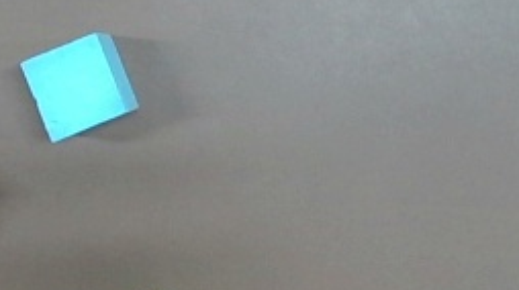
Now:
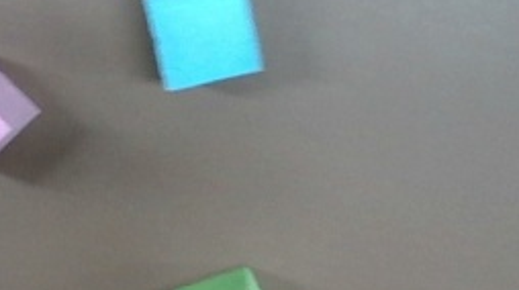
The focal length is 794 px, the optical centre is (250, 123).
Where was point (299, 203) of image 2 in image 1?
[194, 228]
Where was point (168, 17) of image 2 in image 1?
[43, 79]
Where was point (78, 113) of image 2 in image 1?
out of view
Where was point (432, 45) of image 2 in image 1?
[284, 72]
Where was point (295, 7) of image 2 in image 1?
[160, 57]
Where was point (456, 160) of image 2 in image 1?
[325, 168]
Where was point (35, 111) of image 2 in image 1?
out of view
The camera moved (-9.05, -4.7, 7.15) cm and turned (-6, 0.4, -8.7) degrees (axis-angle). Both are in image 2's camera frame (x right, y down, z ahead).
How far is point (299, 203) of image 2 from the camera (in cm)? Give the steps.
Match in image 1: (194, 228)
Lens distortion: small
With the camera's turn undone = (194, 228) rotated by (6, -0.4, 8.7) degrees = (180, 135)
Disparity in x = 180 − 299 = -119 px
Pixels from centre = 180 − 250 = -70 px
Depth = (focal length × move right − pixels from centre × move ahead) / disparity = (794 × (-9.05) − (-70) × 7.15) / (-119) = (-7185.7 − (-500.5)) / (-119) = -6685.2 / (-119) = 56.2 cm
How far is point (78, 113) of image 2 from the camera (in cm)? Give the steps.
Match in image 1: out of view, so can't triangulate
Estimated depth ≈ 54.8 cm
